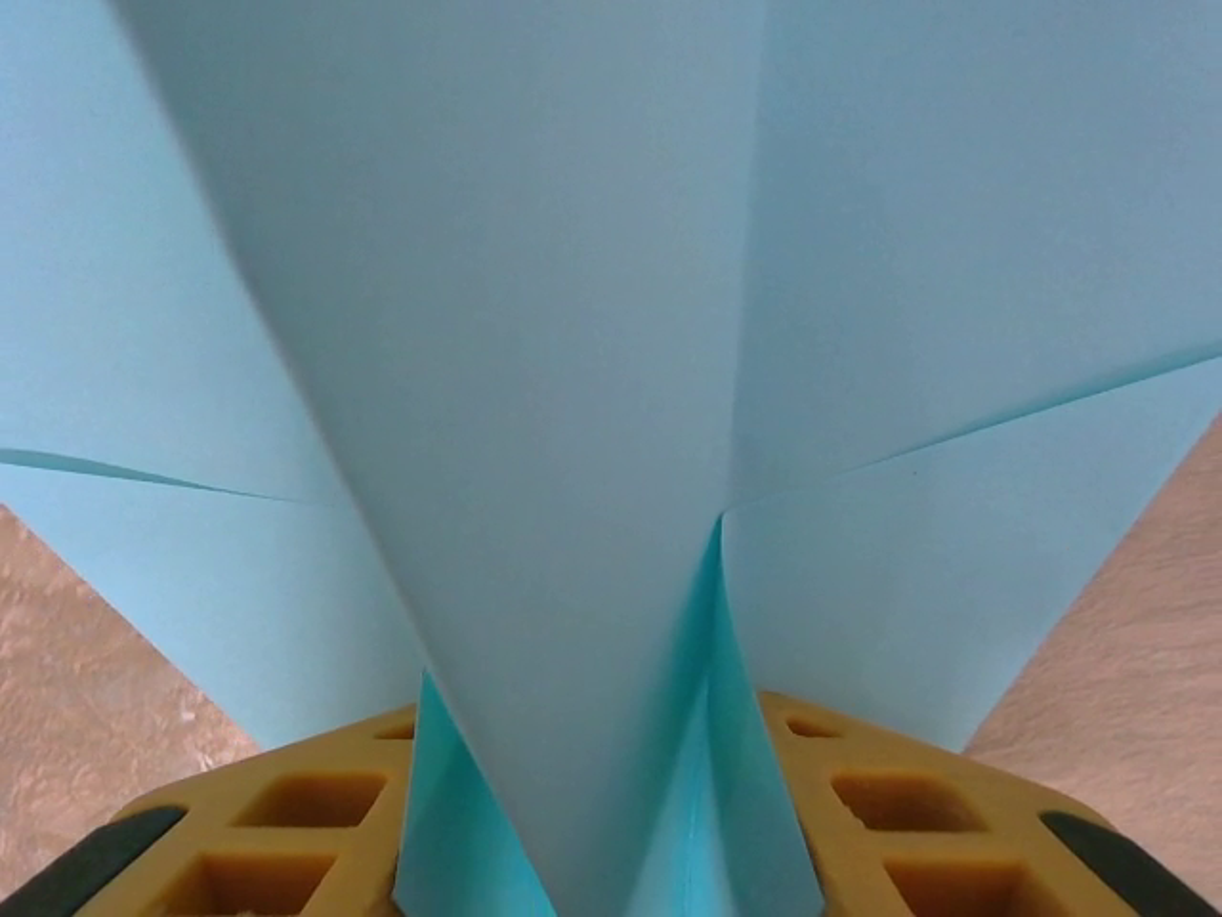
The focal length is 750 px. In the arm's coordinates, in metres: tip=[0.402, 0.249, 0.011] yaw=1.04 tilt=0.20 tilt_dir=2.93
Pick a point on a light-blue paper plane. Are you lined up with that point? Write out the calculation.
Light-blue paper plane: pixel (527, 352)
Spot straight below the gripper: (612, 725)
Error right in the image: about -0.007 m
Error up in the image: about 0.048 m
Image right, in the arm's axes = (cos(yaw), sin(yaw)) = (cos(1.04), sin(1.04)) = (0.506, 0.862)
Image up, in the arm's axes = (-sin(yaw), cos(yaw)) = (-0.862, 0.506)
Move = error right * image right + error up * image up = -0.007 * (0.506, 0.862) + 0.048 * (-0.862, 0.506) = (-0.045, 0.018) m
New position = tip + move = (0.402, 0.249) + (-0.045, 0.018) = (0.357, 0.267) m
Distance to move = sqrt((-0.045)^2 + 0.018^2) = 0.048 m
Lined up (within 0.02 m)? 0.048 >= 0.02, so no
